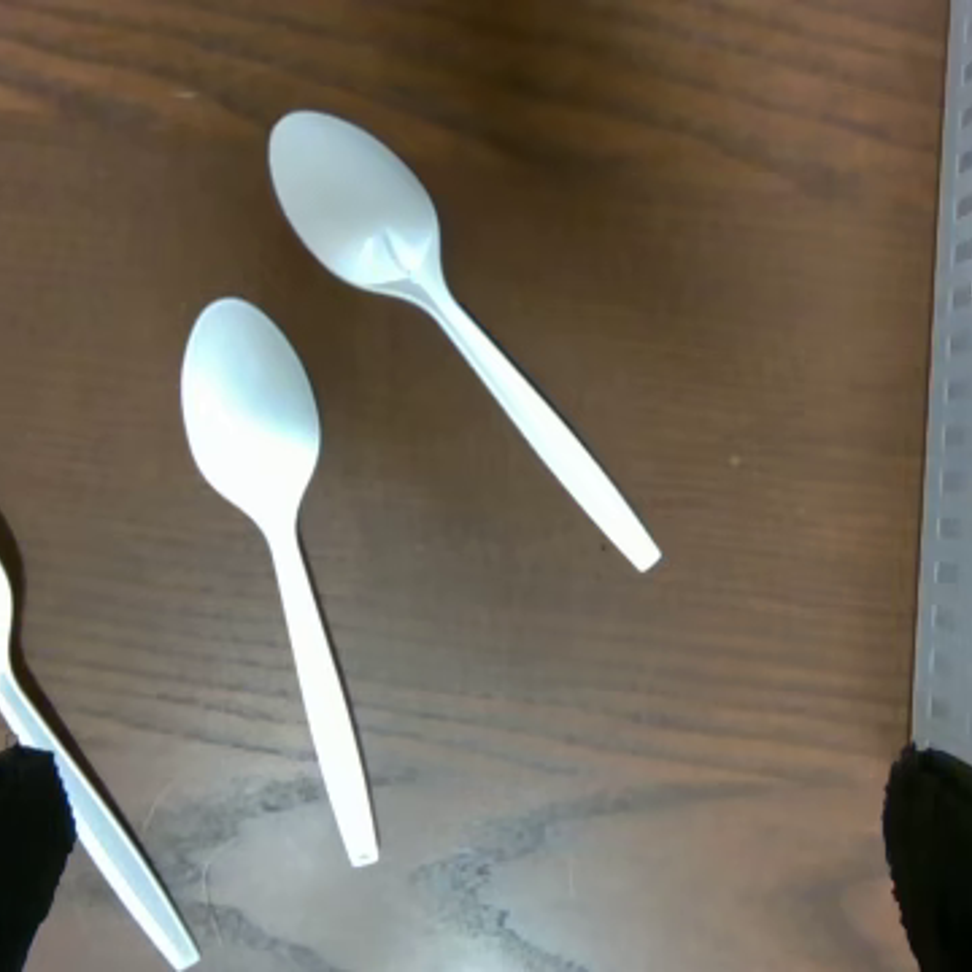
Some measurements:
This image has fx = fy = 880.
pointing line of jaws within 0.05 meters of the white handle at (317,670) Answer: no
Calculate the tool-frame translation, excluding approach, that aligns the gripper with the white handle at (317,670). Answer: Left: 0.043 meters, then down: 0.088 meters.
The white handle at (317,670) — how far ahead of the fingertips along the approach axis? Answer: Roughly 0.135 meters.
